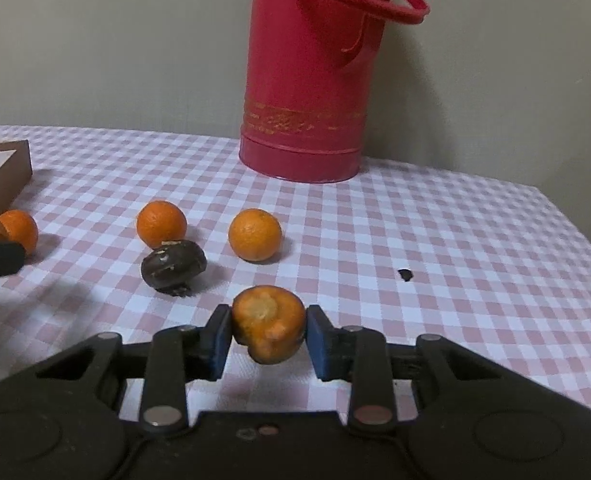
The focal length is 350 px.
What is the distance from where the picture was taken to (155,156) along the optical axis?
408 mm

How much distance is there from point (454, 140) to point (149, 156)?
0.434 meters

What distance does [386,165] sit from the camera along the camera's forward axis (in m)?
0.466

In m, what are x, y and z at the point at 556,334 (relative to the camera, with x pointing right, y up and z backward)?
(0.205, -0.075, -0.215)

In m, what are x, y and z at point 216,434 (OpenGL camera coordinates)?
(-0.013, -0.033, -0.053)

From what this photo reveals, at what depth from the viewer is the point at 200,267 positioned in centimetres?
21.1

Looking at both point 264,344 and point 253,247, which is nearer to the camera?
point 264,344

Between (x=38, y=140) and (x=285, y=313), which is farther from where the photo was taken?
(x=38, y=140)

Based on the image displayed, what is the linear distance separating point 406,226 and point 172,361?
11.44 inches

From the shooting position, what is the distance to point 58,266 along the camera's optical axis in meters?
0.218

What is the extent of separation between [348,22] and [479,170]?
0.338 metres

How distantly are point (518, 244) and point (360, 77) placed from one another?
0.245m

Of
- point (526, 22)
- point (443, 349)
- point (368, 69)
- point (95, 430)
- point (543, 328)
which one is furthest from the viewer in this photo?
point (526, 22)

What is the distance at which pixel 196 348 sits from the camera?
0.094 meters

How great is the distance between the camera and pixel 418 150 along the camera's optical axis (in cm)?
50.5

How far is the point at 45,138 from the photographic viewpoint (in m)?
0.437

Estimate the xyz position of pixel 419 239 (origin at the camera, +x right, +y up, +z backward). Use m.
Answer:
(0.114, 0.000, -0.313)

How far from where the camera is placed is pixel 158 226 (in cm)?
23.9

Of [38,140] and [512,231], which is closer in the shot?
[512,231]

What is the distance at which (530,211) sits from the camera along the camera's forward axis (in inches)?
16.10

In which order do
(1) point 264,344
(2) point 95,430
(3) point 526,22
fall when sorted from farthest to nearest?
(3) point 526,22
(1) point 264,344
(2) point 95,430

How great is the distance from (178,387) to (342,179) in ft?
1.179

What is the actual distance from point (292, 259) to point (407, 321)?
9.6cm
